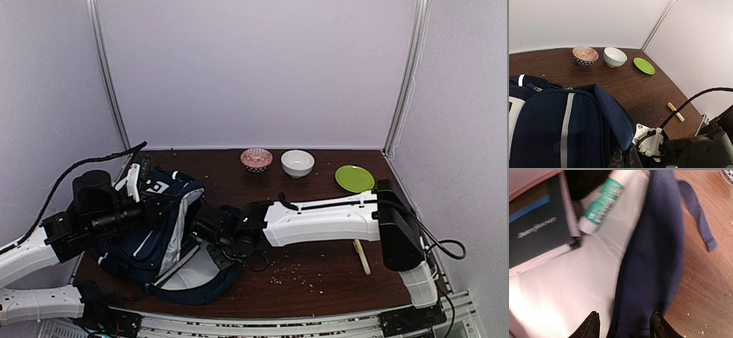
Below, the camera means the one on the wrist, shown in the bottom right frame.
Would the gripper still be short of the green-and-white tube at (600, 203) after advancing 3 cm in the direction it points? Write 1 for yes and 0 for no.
1

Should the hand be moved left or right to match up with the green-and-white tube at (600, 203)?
left

